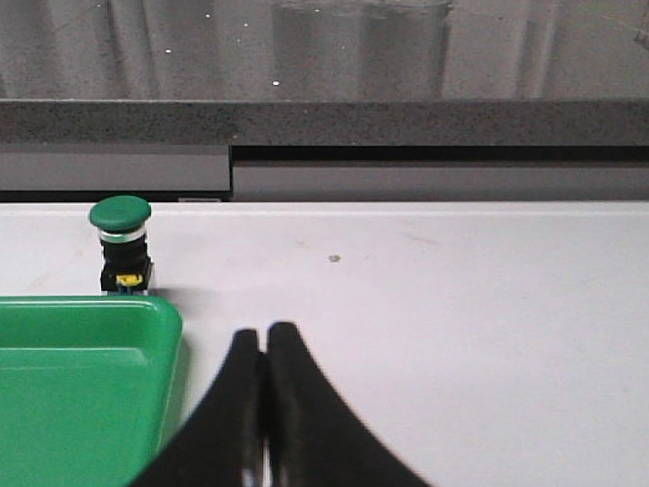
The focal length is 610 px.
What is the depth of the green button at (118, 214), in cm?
37.6
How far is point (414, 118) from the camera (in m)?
0.508
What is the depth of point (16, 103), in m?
0.511
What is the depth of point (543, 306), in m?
0.422
